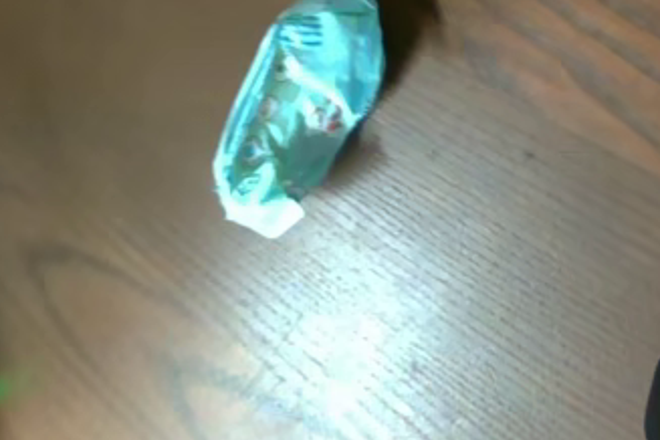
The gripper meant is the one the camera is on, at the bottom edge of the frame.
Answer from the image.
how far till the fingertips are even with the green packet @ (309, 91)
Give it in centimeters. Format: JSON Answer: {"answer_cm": 18.2}
